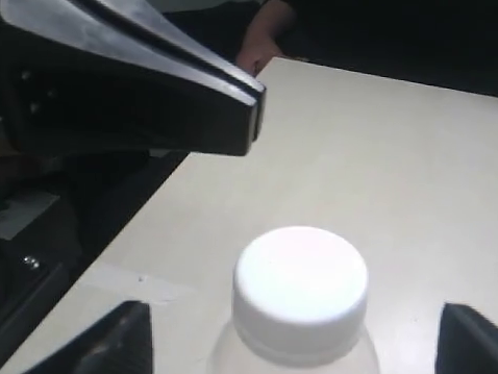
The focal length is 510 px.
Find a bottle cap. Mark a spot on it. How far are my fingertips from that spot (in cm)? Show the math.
Where the fingertips would meet: pixel (298, 338), depth ≈ 12.0 cm
Bottle cap: pixel (300, 277), depth ≈ 14.4 cm
Ahead = object depth − fingertip depth = 14.4 − 12.0 = 2.4 cm
Right of the fingertips ≈ 0.0 cm
Down from the fingertips ≈ -1.1 cm
Distance = √(ahead² + right² + down²) = √(2.4² + 0.0² + (-1.1)²) = 2.6 cm
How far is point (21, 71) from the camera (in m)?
0.146
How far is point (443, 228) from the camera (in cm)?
40.7
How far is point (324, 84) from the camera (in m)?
0.599
